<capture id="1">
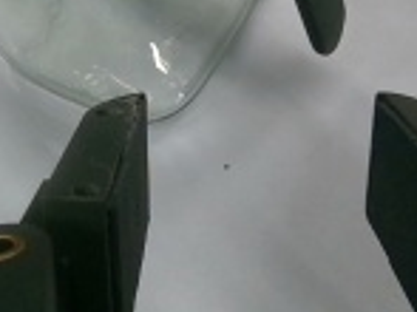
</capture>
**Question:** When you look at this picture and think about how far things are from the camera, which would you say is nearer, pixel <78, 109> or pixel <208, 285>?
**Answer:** Pixel <208, 285>

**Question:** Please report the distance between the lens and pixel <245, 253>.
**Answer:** Roughly 15.7cm

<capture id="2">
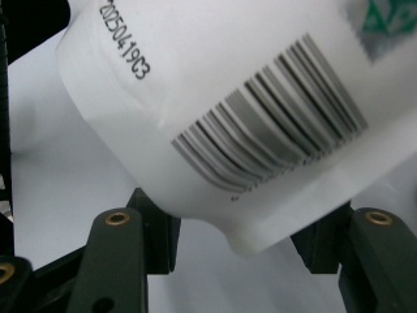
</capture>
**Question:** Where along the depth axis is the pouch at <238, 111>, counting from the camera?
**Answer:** Roughly 5.2cm

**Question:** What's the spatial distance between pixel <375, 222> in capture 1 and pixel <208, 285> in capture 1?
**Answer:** Roughly 6.3cm

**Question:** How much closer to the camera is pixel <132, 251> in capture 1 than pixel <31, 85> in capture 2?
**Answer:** 24.2cm

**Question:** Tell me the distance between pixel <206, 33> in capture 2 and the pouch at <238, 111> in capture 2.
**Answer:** Roughly 1.6cm

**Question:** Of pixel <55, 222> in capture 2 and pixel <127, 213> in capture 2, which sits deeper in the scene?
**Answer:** Pixel <55, 222> in capture 2

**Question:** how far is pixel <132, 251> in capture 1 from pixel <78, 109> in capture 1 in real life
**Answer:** Roughly 11.5cm

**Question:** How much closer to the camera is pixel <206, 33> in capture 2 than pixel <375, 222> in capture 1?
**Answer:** 5.1cm

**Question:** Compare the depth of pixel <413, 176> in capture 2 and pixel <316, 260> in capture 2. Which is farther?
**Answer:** Pixel <413, 176> in capture 2

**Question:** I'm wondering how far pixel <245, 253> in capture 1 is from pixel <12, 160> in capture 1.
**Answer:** Roughly 7.8cm

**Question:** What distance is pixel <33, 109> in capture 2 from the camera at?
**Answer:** Roughly 29.2cm

